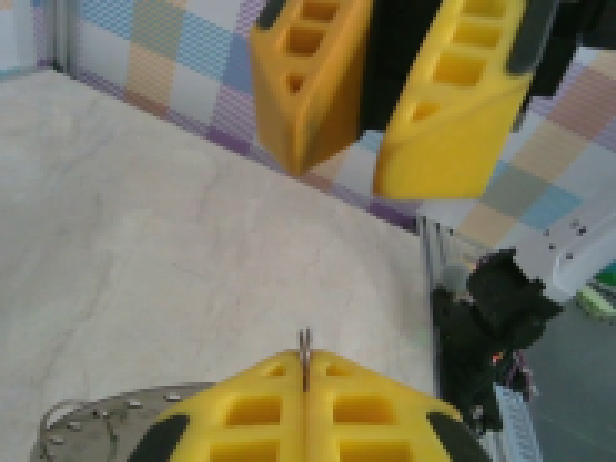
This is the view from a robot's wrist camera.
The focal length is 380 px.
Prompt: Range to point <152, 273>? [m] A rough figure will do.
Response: about 0.41 m

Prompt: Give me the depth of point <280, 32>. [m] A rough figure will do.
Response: about 0.10 m

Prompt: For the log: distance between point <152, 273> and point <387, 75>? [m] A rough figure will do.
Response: about 0.34 m

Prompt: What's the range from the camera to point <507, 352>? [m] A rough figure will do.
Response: about 0.44 m

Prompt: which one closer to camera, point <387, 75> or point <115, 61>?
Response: point <387, 75>

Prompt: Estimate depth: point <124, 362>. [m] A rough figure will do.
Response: about 0.33 m

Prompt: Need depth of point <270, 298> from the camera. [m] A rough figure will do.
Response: about 0.44 m

